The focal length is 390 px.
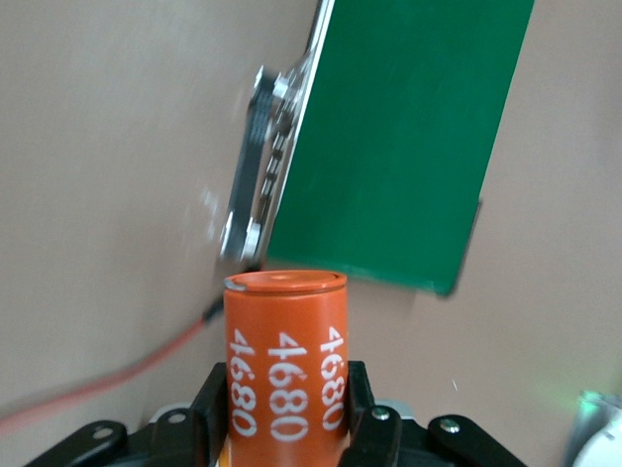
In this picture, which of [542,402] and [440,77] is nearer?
[440,77]

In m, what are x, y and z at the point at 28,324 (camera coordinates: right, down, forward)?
(-0.191, 0.062, 0.258)

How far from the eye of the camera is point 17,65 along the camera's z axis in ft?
0.783

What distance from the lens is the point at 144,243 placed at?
10.90 inches

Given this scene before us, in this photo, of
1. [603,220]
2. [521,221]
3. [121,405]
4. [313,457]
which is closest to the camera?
[313,457]

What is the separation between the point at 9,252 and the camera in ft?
0.818

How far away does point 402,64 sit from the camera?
0.252 meters

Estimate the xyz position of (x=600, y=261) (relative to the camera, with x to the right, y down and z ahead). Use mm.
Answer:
(348, 33, 453)

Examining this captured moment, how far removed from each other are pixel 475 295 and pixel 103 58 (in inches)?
15.04

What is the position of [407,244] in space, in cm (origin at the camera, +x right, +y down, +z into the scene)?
(6.9, 0.8, 27.3)

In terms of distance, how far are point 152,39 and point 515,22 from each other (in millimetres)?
255

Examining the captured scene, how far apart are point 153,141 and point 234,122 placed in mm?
59

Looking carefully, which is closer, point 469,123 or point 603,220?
point 469,123

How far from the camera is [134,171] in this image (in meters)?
0.269

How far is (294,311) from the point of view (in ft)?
0.407

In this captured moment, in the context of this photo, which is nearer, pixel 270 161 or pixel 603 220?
pixel 270 161

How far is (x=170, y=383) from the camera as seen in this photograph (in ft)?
0.972

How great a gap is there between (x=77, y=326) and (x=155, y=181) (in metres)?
0.116

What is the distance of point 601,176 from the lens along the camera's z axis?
0.435 m

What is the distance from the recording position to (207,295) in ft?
0.976

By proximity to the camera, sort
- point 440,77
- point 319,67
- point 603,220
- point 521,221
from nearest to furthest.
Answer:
point 319,67, point 440,77, point 521,221, point 603,220

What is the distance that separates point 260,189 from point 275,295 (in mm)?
129
